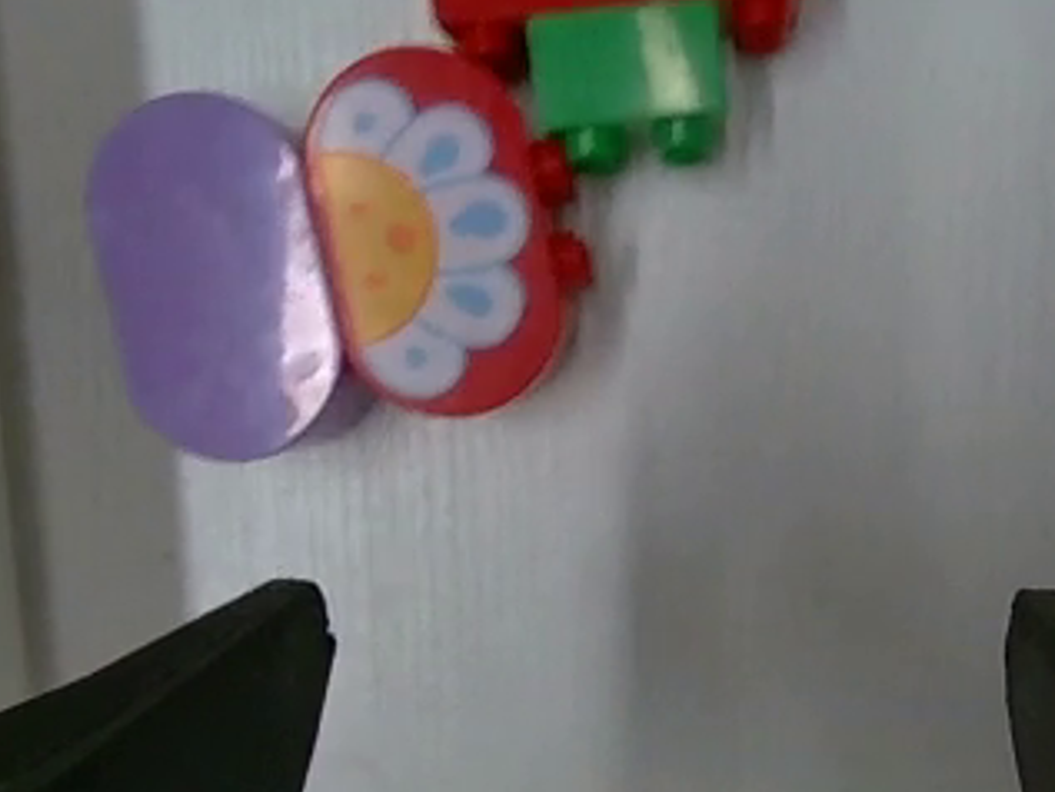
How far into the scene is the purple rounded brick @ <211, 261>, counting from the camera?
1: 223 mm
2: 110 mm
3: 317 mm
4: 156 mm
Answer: 1
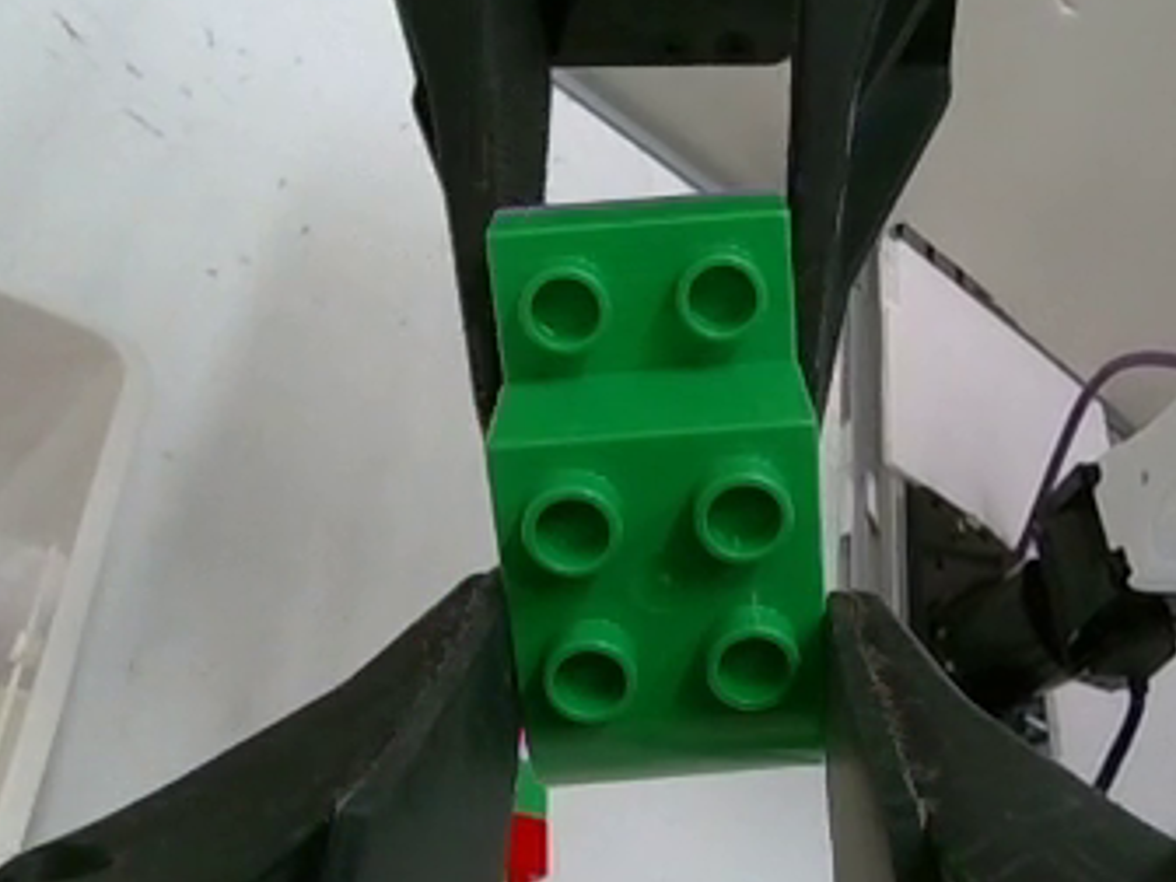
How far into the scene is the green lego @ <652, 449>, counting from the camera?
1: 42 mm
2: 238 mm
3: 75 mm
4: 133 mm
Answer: 4
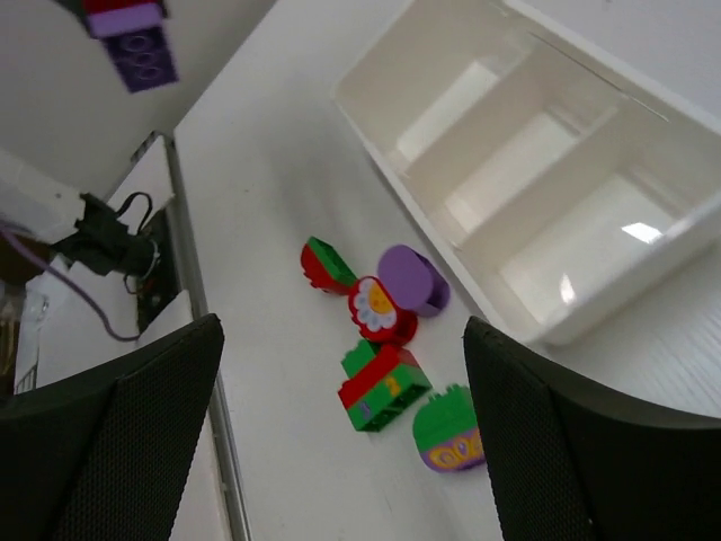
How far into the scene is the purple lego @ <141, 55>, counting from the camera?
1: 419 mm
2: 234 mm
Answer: 2
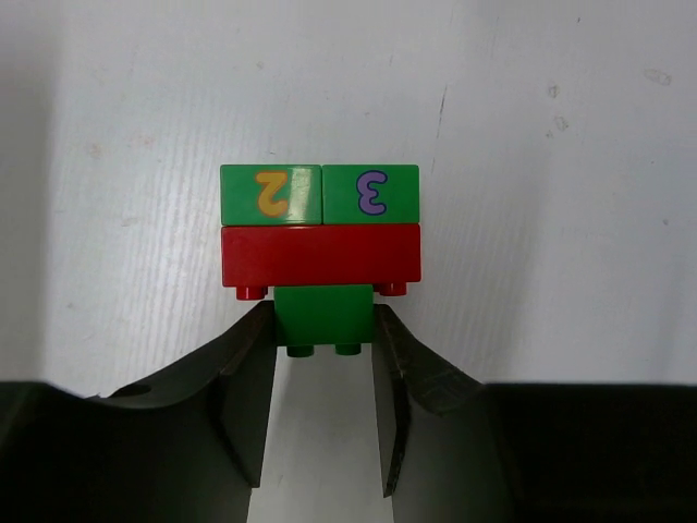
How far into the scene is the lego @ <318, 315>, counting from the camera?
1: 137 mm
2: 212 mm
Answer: 1
